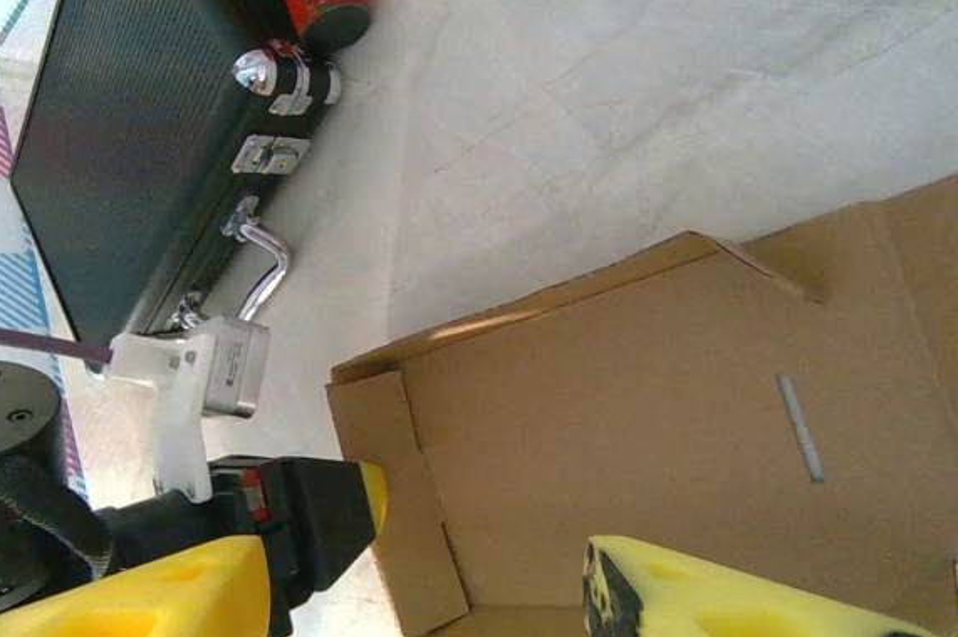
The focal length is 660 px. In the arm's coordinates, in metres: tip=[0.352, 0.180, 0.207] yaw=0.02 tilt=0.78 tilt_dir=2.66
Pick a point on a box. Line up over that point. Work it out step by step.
Box: at (713, 399)
Going straight down, the gripper lands at: (771, 369)
Offset right in the picture: about -0.020 m
Offset up in the picture: about -0.014 m
Picture right, in the arm's axes = (cos(yaw), sin(yaw)) = (cos(0.02), sin(0.02)) = (1.000, 0.020)
Picture up, in the arm's axes = (-sin(yaw), cos(yaw)) = (-0.020, 1.000)
Move = offset right * picture right + offset up * picture up = -0.020 * (1.000, 0.020) + (-0.014) * (-0.020, 1.000) = (-0.020, -0.014) m
New position = tip + move = (0.352, 0.180) + (-0.020, -0.014) = (0.332, 0.166) m
Distance to move = sqrt((-0.020)^2 + (-0.014)^2) = 0.024 m
Lined up before moving (within 0.02 m)? 0.024 >= 0.02, so no
